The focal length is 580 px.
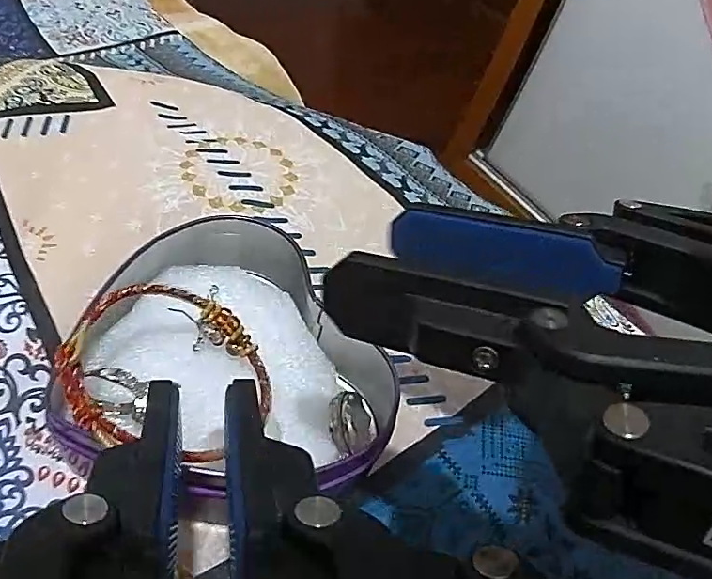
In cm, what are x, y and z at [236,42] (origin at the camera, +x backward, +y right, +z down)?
(-51.9, -10.9, -24.1)

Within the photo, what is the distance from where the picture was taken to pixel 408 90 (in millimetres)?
1670

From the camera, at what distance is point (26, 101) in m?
0.242

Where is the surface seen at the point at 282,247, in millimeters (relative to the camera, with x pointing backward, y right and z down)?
(-199, -25, -14)

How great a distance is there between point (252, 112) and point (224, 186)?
0.073 metres

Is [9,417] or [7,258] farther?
[7,258]

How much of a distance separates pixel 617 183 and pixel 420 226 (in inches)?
42.72

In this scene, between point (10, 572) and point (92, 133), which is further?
point (92, 133)

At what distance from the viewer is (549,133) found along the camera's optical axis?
3.779 ft

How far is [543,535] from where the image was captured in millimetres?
184

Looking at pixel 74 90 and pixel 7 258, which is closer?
pixel 7 258

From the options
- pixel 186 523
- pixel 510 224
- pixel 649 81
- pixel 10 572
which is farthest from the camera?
pixel 649 81

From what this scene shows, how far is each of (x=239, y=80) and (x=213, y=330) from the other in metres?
0.333

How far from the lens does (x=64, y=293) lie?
7.58 inches

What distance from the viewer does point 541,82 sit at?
111.5 centimetres

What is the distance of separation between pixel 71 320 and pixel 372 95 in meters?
1.511

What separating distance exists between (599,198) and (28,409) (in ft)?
3.810

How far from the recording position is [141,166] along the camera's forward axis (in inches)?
9.70

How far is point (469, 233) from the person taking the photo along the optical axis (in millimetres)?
142

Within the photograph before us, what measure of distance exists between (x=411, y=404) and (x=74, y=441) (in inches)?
4.55

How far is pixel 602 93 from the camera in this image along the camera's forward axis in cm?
102.5

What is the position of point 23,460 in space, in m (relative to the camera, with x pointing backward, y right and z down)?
(-0.153, -0.100, 0.056)

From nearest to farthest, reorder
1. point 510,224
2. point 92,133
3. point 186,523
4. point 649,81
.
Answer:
point 510,224, point 186,523, point 92,133, point 649,81
